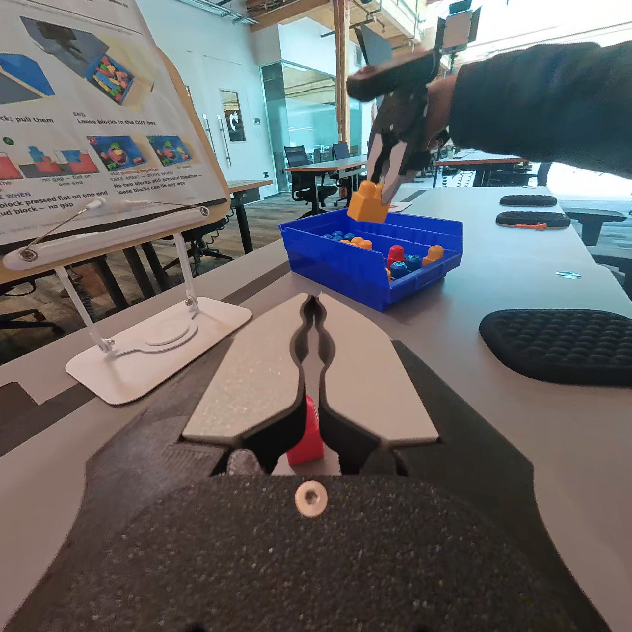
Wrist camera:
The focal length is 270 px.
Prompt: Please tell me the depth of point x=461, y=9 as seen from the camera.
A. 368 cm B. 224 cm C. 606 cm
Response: B

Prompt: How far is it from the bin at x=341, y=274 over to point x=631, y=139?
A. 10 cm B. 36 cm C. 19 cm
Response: B

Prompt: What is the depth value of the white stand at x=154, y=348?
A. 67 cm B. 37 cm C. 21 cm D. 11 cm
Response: B

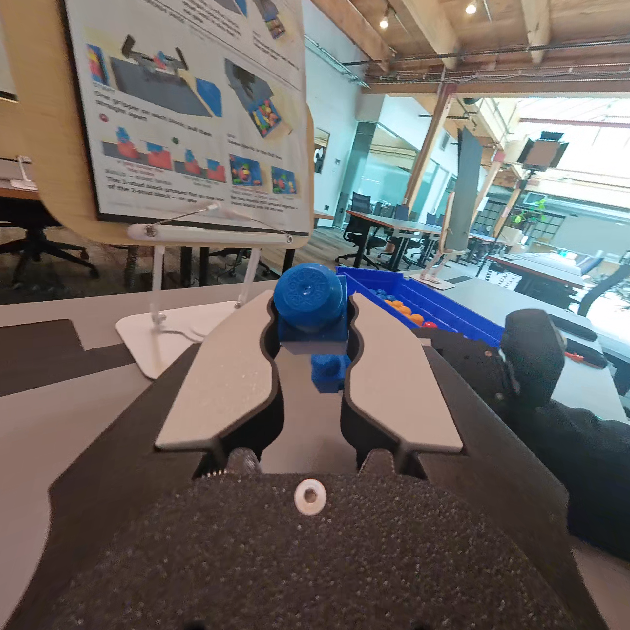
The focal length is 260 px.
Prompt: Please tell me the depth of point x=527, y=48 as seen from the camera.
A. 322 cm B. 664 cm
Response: A

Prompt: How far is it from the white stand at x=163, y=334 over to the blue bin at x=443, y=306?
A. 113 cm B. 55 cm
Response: B

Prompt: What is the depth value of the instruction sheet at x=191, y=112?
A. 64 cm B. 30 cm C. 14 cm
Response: B

